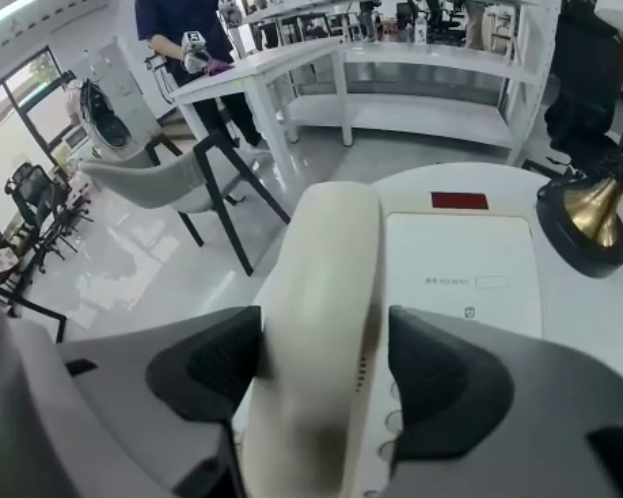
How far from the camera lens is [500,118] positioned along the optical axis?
3.106 feet

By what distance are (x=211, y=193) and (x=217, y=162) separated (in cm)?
22.2

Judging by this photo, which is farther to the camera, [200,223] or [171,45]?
[200,223]

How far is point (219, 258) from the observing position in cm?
111.5

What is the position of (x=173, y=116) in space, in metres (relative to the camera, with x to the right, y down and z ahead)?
(-2.563, -2.270, 2.824)

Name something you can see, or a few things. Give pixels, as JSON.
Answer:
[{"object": "handset", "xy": [325, 257]}]

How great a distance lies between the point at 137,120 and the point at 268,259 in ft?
12.10

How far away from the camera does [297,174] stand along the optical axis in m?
1.37

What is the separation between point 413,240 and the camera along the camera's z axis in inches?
4.76

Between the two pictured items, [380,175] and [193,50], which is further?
[380,175]

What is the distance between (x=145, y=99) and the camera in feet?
7.80

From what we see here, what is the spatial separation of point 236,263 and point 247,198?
1.584 feet

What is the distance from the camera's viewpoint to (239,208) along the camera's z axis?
1.29 m

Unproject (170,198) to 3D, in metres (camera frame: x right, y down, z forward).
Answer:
(-0.448, -0.142, 0.568)

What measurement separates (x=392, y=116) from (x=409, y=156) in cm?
34.3

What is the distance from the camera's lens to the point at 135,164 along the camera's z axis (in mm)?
670

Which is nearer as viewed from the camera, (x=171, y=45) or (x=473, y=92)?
(x=171, y=45)

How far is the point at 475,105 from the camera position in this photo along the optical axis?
42.46 inches
